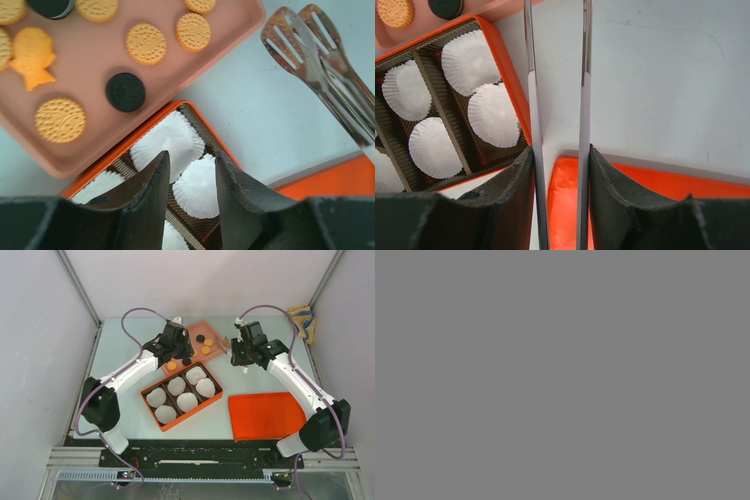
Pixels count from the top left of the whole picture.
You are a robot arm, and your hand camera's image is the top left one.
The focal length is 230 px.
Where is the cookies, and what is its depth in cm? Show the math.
Position in the image: (146, 43)
Endpoints: (132, 57), (159, 30)
Size in pixels = √((159 - 132)² + (57 - 30)²) = 38 px
True size ≈ 4.7 cm
Depth = focal length × true size / size in pixels = 230 × 4.7 / 38 = 28.4 cm
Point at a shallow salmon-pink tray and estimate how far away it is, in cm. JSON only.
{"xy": [90, 64], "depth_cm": 26.0}
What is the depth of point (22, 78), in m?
0.24
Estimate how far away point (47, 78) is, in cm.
23.9
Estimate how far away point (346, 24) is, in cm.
43.9
